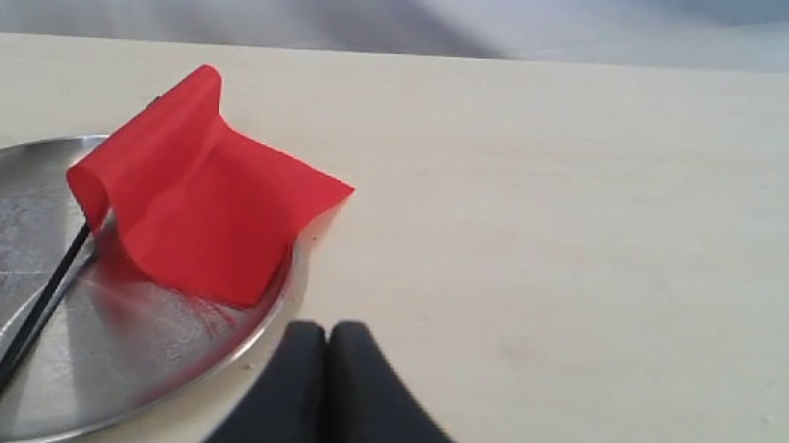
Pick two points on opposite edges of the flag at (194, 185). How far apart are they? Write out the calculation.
Real size ≈ 12.4 cm
Opposite edges: (125, 125), (281, 261)
Apparent size = √((281 - 125)² + (261 - 125)²) = 207 px
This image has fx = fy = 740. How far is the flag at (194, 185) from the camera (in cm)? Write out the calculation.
Depth = focal length · real size / apparent size = 740 · 12.4 / 207 = 44.3 cm
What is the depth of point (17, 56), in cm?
67.4
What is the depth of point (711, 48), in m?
1.14
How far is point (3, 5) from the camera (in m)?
1.15
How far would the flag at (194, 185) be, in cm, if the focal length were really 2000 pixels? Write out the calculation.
Depth = focal length · real size / apparent size = 2000 · 12.4 / 207 = 119.8 cm
